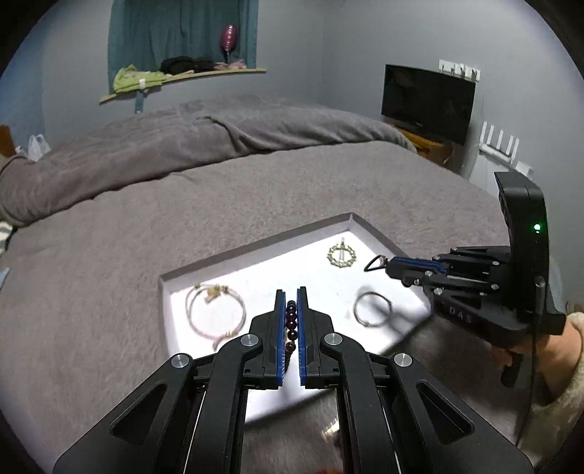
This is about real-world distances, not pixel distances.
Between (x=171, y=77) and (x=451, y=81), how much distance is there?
2165mm

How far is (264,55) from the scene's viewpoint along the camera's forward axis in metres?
1.667

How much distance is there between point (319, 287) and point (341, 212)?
0.179m

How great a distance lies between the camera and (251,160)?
60.0cm

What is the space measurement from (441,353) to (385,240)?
6.66 inches

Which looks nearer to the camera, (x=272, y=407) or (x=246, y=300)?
(x=272, y=407)

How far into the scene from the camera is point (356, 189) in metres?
0.475

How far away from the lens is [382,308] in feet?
0.800

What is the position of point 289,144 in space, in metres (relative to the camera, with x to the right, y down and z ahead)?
(-0.009, -0.305, 0.666)

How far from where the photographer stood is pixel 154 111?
0.838 m

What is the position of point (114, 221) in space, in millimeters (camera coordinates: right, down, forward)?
(-388, -42, 378)

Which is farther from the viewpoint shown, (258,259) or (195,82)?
(195,82)

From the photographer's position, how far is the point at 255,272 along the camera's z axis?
0.290m

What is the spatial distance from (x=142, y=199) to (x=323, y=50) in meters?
2.564

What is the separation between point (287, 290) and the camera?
26.9cm

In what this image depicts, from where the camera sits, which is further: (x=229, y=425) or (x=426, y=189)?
(x=426, y=189)

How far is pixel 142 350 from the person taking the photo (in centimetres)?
19.2

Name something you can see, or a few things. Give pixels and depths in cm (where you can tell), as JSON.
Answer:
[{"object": "silver bangle", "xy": [372, 308]}, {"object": "dark bead bracelet", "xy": [291, 317]}, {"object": "white tray", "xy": [256, 252], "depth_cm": 29.2}, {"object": "pale cord bracelet", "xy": [215, 314]}, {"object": "gold round clip", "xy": [341, 255], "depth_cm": 31.0}]
